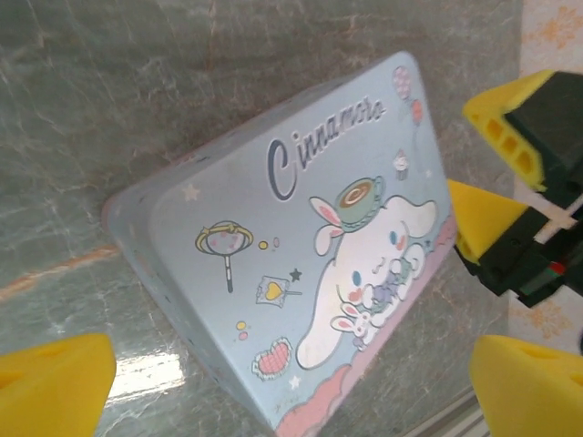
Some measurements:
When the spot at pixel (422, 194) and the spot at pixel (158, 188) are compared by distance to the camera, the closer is the spot at pixel (158, 188).
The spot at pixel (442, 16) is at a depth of 36.1 cm.
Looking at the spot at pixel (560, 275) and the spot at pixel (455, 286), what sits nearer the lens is the spot at pixel (560, 275).
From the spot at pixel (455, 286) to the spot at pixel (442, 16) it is 28.7 cm.
